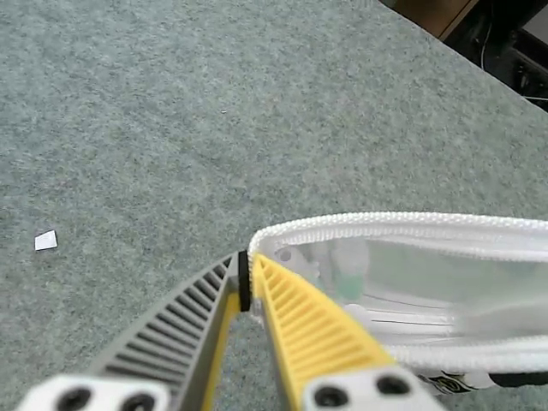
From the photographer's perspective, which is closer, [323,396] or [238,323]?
[323,396]

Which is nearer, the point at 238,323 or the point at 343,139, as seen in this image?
the point at 238,323

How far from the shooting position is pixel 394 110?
38.8 cm

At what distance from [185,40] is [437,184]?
273mm

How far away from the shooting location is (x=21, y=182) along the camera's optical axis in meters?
0.29

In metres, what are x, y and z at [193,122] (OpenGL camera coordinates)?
(-0.063, 0.070, -0.339)

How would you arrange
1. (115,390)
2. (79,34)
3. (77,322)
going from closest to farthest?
(115,390)
(77,322)
(79,34)

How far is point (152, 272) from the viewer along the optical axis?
0.30 m

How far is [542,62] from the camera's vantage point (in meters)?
1.21

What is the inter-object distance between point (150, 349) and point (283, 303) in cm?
3.9

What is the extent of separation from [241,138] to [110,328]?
184 mm

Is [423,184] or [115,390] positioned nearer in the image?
[115,390]

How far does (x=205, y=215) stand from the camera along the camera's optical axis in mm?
317

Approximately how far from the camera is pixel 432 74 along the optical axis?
0.41m

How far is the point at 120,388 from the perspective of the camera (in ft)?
0.24

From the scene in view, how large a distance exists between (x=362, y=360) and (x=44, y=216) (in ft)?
0.91

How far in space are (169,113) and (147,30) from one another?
0.282 feet

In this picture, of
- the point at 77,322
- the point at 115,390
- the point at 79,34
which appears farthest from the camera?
the point at 79,34

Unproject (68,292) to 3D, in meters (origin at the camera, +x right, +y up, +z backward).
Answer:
(-0.141, -0.065, -0.280)

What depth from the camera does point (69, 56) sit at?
13.11 inches

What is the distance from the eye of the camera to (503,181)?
1.282ft

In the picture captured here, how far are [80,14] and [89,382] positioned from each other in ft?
1.19

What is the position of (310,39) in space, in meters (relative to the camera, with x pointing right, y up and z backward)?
(0.045, 0.163, -0.393)
